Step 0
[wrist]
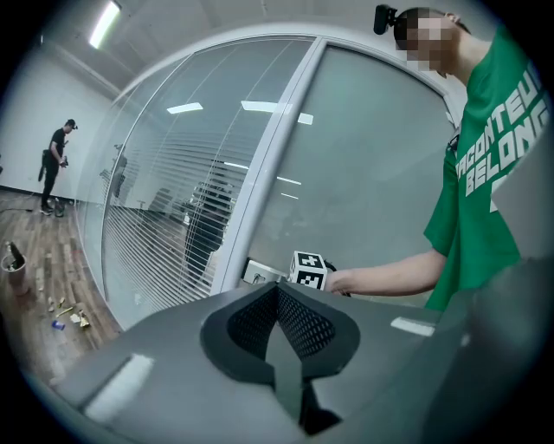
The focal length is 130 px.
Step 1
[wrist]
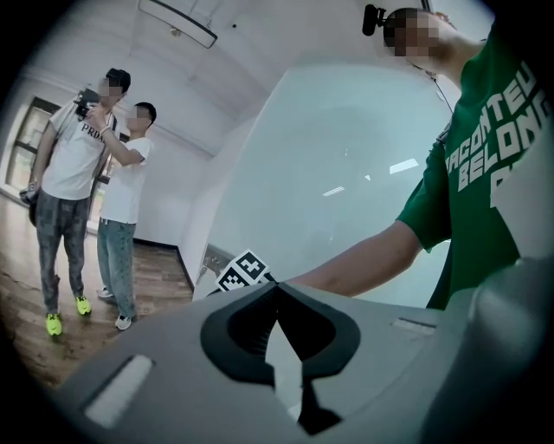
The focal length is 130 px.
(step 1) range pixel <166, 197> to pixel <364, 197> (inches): 112.0
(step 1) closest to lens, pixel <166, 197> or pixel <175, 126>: pixel <175, 126>
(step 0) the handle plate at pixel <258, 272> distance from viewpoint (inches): 14.4
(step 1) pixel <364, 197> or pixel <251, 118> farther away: pixel <251, 118>
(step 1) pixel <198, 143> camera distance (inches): 74.9
